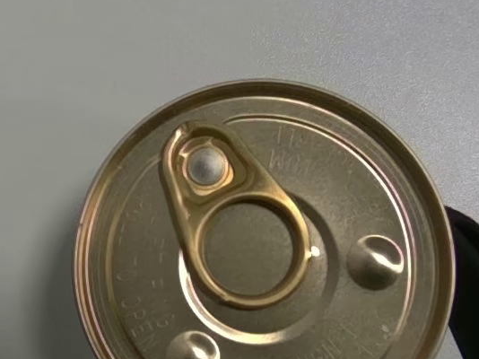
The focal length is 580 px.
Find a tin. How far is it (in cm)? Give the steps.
Pixel: (262, 255)
Edges: (76, 241), (451, 295)
Span in the image = sqrt((451 - 76)^2 + (295 - 241)^2) = 379 px
True span ≈ 6.6 cm
Distance = focal length * true span / span in the image = 580 * 6.6 / 379 = 10.1 cm
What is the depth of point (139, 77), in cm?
14.4
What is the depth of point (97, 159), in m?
0.143
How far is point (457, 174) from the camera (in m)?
0.135
